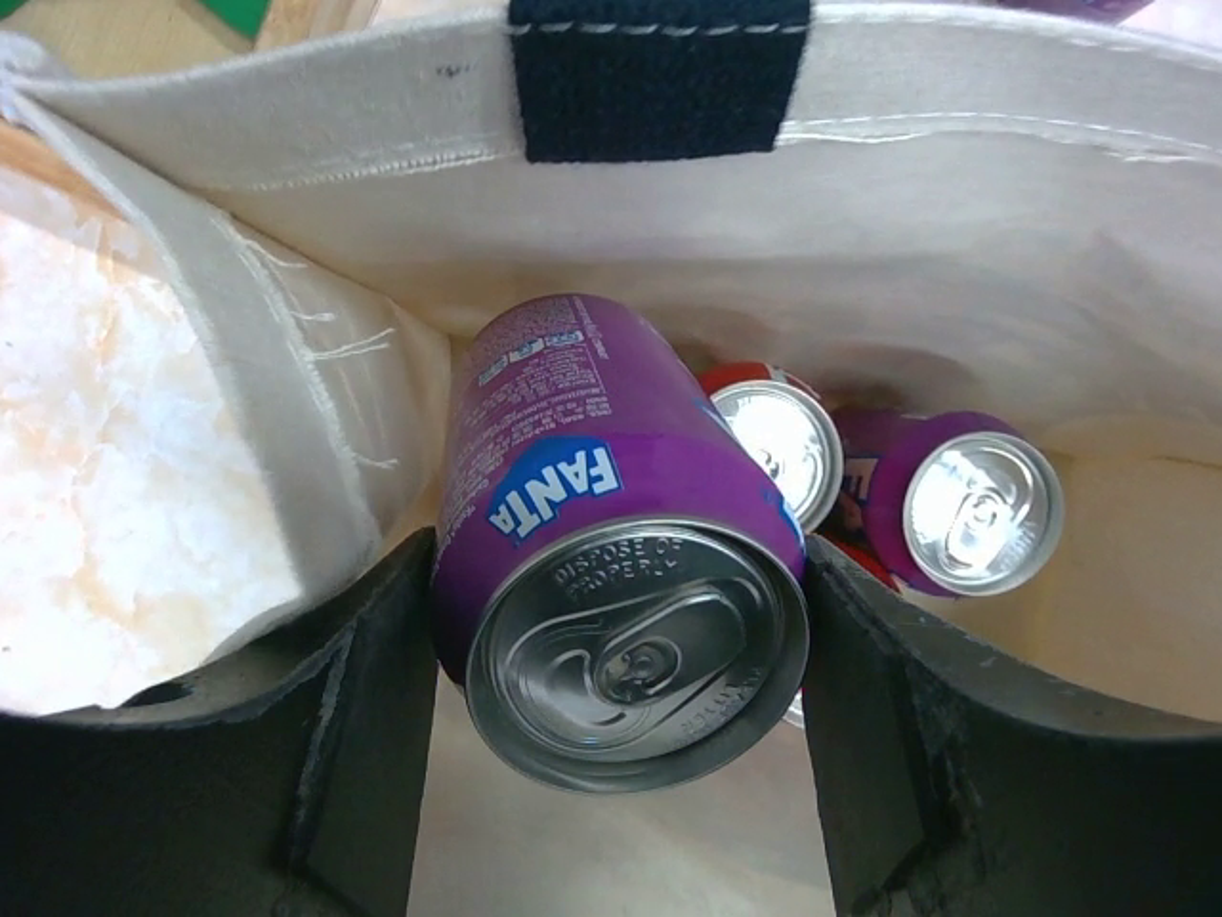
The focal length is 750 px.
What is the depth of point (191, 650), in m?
0.341
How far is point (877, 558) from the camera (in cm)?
25.3
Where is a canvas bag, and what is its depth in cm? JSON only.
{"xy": [1037, 201], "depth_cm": 15.0}
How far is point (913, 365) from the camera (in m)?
0.285
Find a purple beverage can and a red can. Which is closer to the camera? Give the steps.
Purple beverage can: pixel (621, 610), depth ≈ 10.8 cm
Red can: pixel (774, 411), depth ≈ 23.1 cm
Comparison: 10.8 < 23.1
Answer: purple beverage can
